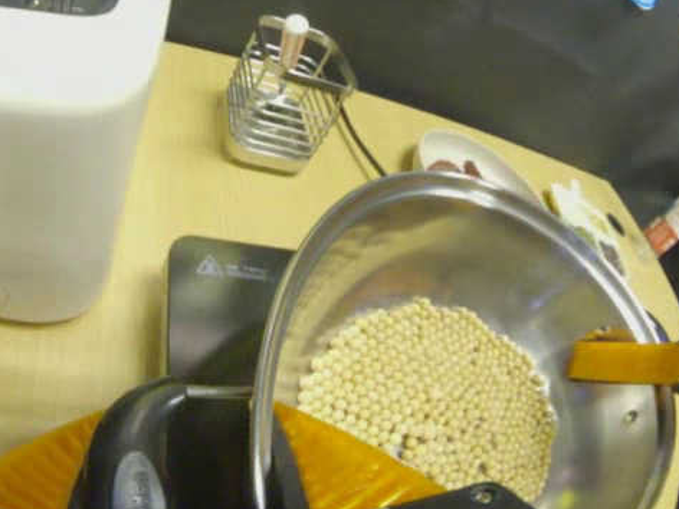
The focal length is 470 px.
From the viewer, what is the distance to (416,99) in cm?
62.4

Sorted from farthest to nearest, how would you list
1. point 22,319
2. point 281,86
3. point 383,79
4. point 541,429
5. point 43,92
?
1. point 383,79
2. point 281,86
3. point 541,429
4. point 22,319
5. point 43,92

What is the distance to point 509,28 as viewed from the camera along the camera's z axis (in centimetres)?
55.3

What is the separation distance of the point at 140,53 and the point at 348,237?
0.406ft

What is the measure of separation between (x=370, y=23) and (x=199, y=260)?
17.00 inches

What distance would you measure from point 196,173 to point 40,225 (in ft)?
0.689

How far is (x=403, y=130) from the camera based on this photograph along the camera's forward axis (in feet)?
1.799

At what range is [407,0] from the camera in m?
0.479

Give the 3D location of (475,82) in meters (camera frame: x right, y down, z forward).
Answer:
(0.218, -0.272, 0.625)

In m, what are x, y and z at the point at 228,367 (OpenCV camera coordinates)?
(-0.047, 0.059, 0.201)

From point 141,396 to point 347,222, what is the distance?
112 mm

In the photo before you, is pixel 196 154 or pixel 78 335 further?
pixel 196 154

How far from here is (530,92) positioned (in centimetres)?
66.9

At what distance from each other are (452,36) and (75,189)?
0.569 metres

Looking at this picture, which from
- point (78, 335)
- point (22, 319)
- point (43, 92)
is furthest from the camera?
point (78, 335)

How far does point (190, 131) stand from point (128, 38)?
0.249 m

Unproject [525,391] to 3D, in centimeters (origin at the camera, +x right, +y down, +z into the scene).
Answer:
(12.6, 10.1, 27.0)

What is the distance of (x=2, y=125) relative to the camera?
9.3 cm

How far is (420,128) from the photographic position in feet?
1.880

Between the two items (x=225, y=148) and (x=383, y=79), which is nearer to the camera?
(x=225, y=148)

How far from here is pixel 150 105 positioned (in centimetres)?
35.4

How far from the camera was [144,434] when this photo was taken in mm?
103

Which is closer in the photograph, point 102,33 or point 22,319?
point 102,33
